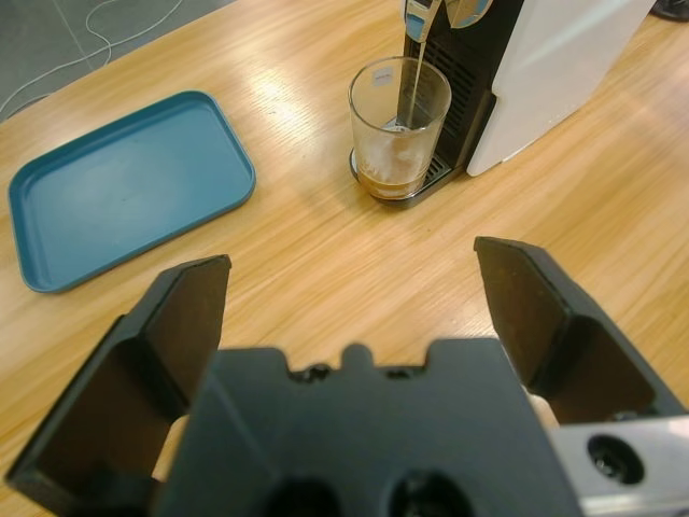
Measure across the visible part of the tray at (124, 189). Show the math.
True size ≈ 24.0 cm
Edge pixels: (15, 241), (234, 135)
Apparent size = √((234 - 15)² + (241 - 135)²) = 243 px
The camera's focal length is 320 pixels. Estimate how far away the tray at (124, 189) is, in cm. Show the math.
Depth = focal length × true size / apparent size = 320 × 24.0 / 243 = 31.6 cm
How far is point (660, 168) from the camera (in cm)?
32.4
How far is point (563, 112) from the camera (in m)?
0.322
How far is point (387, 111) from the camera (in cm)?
29.6
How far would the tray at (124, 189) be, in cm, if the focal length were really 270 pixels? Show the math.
Depth = focal length × true size / apparent size = 270 × 24.0 / 243 = 26.7 cm
